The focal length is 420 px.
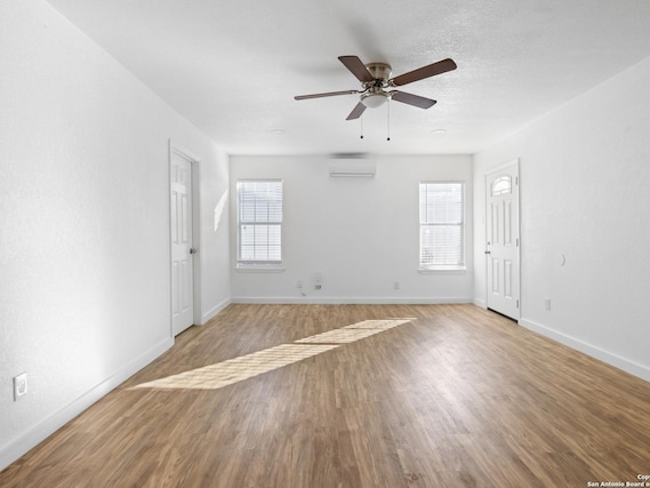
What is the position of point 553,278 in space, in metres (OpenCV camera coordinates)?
(2.48, 0.37, 4.56)

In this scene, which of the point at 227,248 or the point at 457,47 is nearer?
the point at 457,47

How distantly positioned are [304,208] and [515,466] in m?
5.38

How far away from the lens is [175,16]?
101 inches

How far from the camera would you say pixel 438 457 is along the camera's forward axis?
2097 mm

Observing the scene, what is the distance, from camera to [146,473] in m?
1.97

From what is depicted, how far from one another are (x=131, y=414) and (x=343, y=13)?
286 cm

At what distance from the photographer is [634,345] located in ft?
11.1

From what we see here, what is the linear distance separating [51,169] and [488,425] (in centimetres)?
300

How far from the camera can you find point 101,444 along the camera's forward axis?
7.42 ft

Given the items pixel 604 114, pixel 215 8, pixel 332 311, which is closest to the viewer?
pixel 215 8

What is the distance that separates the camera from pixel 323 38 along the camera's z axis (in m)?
2.89

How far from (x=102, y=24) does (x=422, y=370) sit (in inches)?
136

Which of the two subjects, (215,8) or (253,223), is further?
(253,223)

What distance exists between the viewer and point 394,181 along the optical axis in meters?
6.98

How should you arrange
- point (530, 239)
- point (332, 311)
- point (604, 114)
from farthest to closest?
point (332, 311) → point (530, 239) → point (604, 114)

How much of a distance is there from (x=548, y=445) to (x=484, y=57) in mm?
2684

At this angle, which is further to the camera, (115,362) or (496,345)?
(496,345)

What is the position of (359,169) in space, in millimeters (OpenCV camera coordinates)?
(567, -1232, 6914)

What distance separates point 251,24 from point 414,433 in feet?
8.85

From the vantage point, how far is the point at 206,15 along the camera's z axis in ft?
8.42

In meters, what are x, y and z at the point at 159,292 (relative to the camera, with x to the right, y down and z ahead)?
(-1.60, 0.46, 3.99)

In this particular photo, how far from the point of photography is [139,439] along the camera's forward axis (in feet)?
7.58
